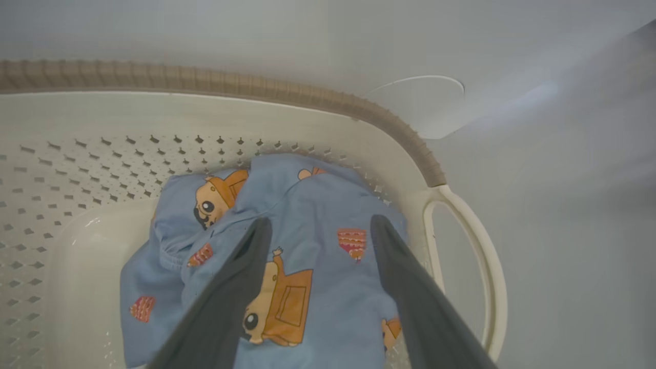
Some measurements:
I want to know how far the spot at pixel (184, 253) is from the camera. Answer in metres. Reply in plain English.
Depth: 0.165 m.
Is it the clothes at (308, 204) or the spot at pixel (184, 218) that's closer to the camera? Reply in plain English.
That's the clothes at (308, 204).
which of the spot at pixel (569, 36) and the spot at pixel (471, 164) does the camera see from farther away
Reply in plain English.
The spot at pixel (471, 164) is more distant.
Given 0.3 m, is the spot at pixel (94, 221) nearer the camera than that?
yep
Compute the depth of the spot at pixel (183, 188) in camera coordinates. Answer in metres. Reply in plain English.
It's roughly 0.177 m from the lens.
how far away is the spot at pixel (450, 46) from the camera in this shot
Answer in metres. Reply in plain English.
It's about 0.152 m away.
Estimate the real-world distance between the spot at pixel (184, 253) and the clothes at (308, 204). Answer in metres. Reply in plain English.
Around 0.092 m.
